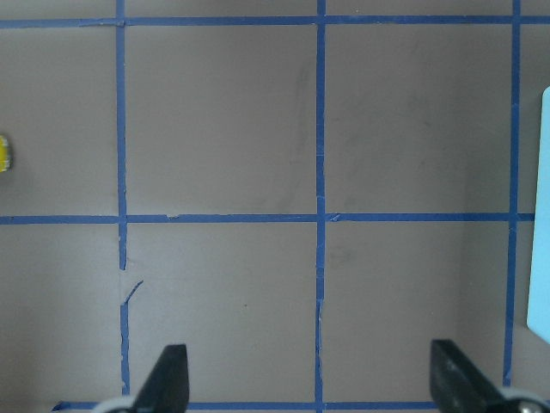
pixel 82,33 depth beyond pixel 463,366 (mm) = 359
pixel 147,25 z-depth (mm) = 481
camera range to pixel 123,155 (mm) = 491
